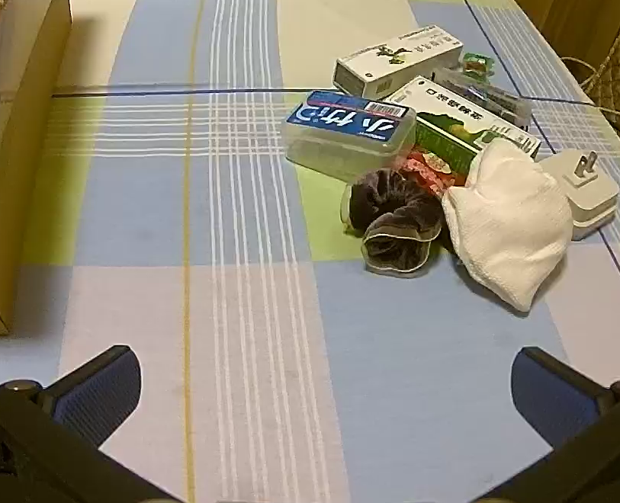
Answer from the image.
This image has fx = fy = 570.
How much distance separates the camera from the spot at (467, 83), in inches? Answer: 17.1 inches
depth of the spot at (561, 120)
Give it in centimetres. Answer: 48.4 centimetres
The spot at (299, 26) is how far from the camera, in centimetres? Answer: 52.1 centimetres
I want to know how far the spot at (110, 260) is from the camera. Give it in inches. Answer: 13.1 inches
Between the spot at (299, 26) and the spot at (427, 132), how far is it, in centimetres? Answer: 20.0 centimetres
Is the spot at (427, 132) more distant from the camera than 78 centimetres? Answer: Nope
